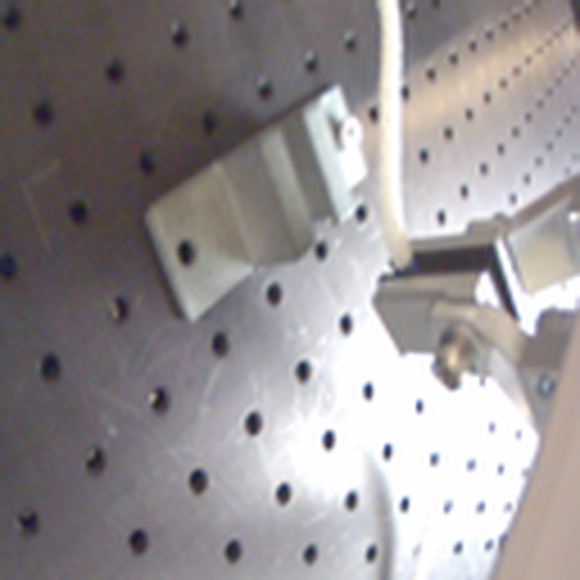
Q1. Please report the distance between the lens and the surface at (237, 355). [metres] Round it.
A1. 0.15 m.

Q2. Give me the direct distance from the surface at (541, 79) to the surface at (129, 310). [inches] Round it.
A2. Close to 12 in.

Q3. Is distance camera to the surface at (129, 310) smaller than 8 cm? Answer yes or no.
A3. No

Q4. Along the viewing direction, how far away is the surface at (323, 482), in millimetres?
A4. 176 mm.

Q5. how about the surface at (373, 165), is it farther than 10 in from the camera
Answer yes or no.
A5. No

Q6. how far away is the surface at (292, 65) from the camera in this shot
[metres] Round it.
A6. Maybe 0.17 m.

